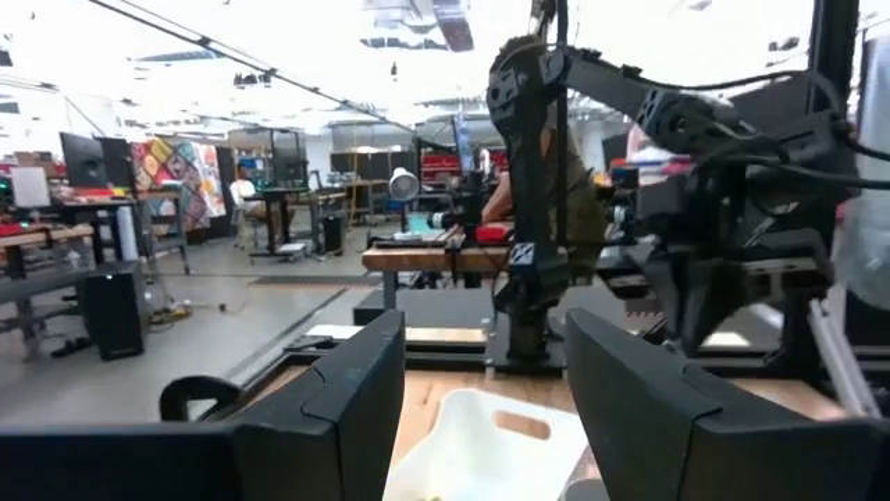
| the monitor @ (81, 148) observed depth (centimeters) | 353.9 |
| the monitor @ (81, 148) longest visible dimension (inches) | 15.3 |
